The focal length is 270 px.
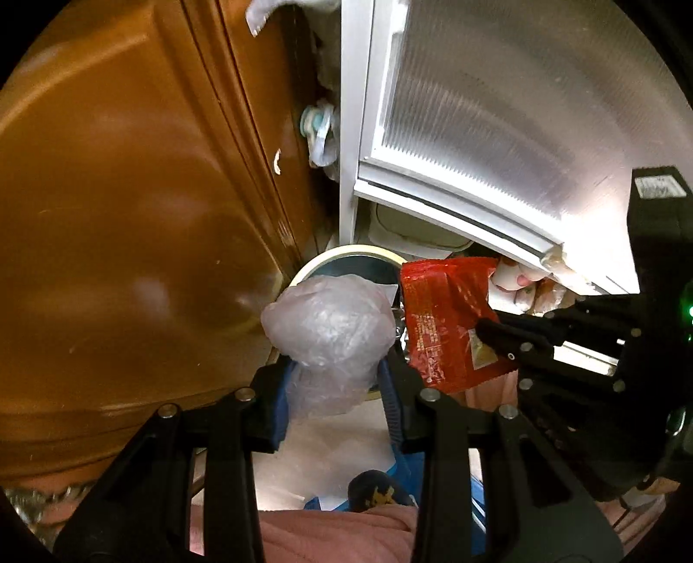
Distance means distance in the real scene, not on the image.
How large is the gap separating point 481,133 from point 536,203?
0.09m

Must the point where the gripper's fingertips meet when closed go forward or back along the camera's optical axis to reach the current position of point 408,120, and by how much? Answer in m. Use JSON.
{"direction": "forward", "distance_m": 0.072}

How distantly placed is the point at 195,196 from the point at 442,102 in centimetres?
19.7

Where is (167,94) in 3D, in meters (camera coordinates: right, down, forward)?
(-0.087, -0.090, 0.089)

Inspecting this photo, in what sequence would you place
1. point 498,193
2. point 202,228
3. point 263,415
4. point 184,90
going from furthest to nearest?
point 498,193
point 202,228
point 184,90
point 263,415

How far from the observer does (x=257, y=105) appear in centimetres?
16.4

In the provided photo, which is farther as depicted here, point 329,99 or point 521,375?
point 329,99

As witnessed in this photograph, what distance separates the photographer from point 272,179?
24.3cm

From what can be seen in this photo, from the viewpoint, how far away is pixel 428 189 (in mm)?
261

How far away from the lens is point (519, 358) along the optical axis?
0.448 ft

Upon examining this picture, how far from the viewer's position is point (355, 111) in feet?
0.66

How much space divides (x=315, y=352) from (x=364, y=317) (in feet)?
0.08

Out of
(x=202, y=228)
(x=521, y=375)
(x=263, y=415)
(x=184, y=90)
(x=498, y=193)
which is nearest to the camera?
(x=263, y=415)

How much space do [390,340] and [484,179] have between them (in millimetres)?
203

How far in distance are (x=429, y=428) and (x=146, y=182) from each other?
0.16m

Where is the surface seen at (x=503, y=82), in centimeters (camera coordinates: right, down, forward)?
(11.3, -13.5, 12.4)

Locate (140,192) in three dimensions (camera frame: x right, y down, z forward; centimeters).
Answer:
(-10.3, -4.3, 10.4)

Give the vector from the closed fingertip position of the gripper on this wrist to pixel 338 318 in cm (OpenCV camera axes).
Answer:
(-0.1, -1.8, -2.6)

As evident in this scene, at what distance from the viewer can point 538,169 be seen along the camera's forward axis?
173 mm

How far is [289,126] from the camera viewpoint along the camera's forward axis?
0.23m

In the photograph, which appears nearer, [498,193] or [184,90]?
[184,90]

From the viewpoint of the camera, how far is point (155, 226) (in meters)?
0.13

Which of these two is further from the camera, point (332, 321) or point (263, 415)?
point (332, 321)

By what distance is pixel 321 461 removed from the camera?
517 mm

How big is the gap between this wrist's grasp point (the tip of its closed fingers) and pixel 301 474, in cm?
58.1

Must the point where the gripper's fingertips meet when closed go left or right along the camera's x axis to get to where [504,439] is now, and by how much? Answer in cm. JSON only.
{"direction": "right", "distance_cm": 4.6}

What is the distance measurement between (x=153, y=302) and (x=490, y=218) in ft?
1.03
